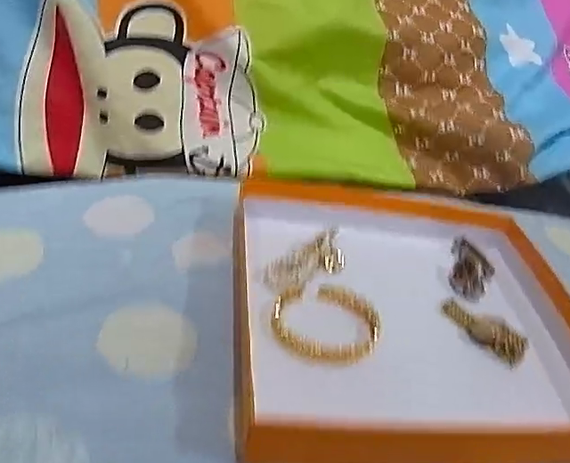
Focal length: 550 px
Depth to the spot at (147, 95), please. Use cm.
43.4 centimetres
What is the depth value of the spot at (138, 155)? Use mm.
436 millimetres
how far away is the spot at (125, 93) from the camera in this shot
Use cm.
42.3 centimetres
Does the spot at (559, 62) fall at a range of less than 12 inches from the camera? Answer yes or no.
no
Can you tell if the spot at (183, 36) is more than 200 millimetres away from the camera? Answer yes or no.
yes
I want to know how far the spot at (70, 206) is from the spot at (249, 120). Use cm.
20.0 centimetres
